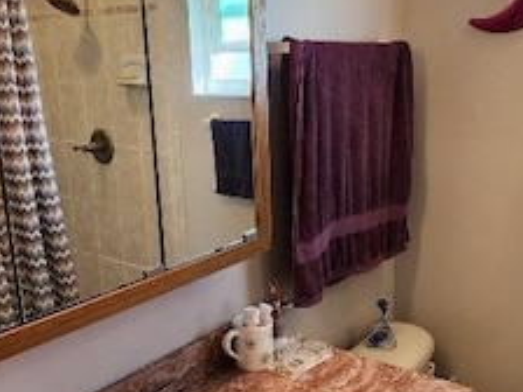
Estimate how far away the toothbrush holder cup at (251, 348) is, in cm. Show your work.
Endpoints: (222, 348), (274, 348)
Actual span ≈ 12.4 cm
Span in the image = 274 - 222 = 52 px
Focal length ≈ 610 px
Depth = focal length × actual span / span in the image = 610 × 12.4 / 52 = 145.5 cm
